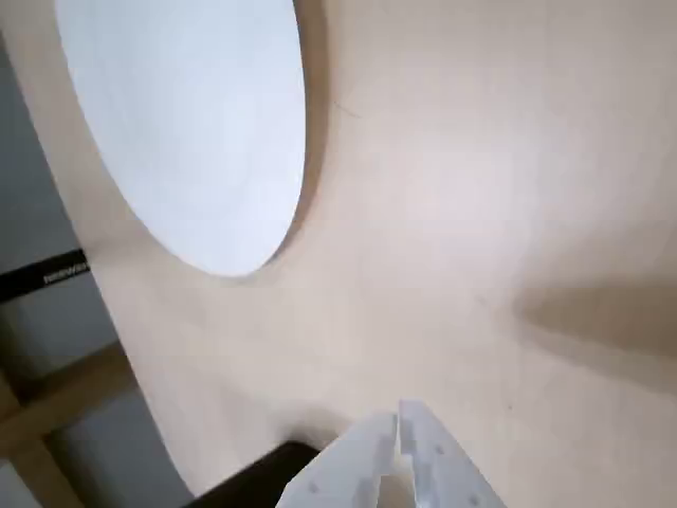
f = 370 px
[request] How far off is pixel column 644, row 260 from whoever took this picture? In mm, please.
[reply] approximately 95 millimetres
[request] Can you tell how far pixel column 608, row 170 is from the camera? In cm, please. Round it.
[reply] approximately 9 centimetres
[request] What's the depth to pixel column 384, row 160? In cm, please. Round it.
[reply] approximately 13 centimetres
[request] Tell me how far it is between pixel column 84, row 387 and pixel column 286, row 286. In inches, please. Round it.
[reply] approximately 27 inches
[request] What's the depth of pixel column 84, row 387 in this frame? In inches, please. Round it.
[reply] approximately 27 inches
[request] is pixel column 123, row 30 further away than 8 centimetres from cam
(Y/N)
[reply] Y
